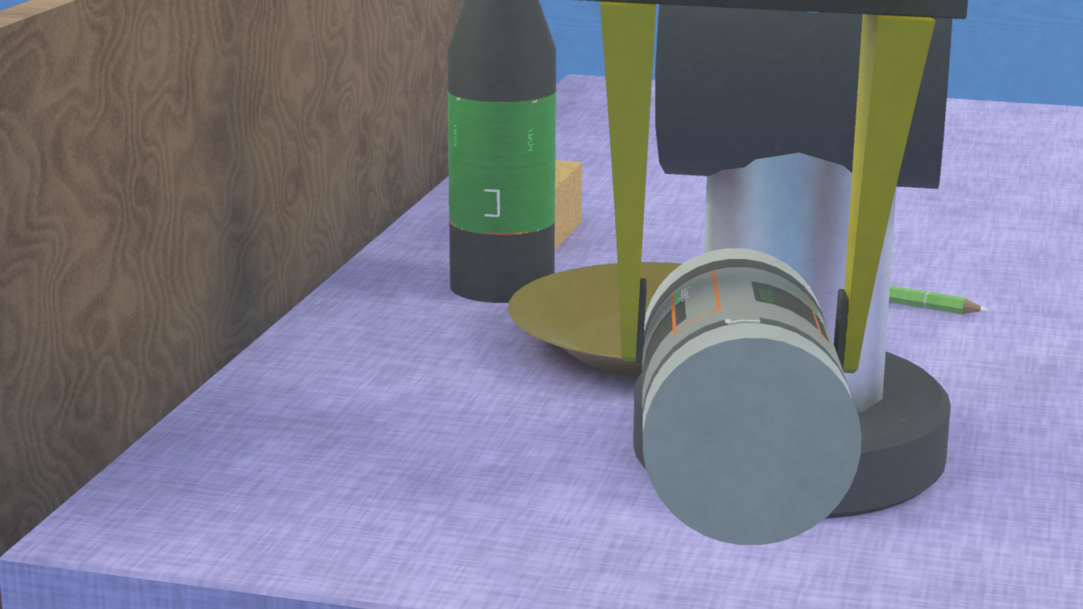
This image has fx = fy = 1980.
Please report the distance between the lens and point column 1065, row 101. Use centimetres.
about 430.3cm
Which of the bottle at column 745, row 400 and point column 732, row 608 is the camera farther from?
point column 732, row 608
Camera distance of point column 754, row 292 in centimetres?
about 54.8cm
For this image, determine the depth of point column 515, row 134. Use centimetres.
about 107.6cm
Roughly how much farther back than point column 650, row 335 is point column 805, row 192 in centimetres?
about 25.2cm
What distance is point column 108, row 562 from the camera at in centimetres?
about 80.1cm
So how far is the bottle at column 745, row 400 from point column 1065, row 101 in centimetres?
about 397.8cm
